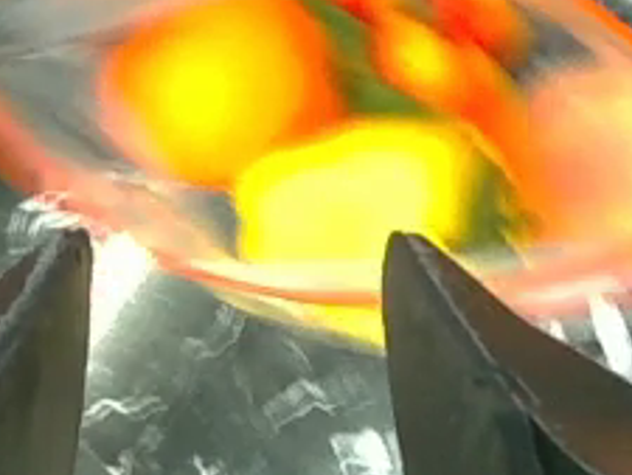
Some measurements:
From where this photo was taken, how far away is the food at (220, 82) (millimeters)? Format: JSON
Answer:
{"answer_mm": 360}
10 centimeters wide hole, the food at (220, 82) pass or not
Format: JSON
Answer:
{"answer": true}
